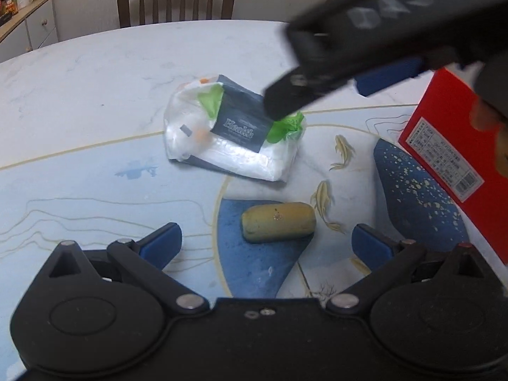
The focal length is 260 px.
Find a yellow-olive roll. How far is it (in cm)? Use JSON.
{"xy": [278, 222], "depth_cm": 16.9}
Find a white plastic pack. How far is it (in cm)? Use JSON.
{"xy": [231, 139], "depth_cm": 20.4}
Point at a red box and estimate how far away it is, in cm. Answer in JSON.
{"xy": [485, 177], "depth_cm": 19.7}
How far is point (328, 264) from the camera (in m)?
0.17
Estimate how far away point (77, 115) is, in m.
0.22
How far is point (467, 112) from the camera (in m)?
0.20
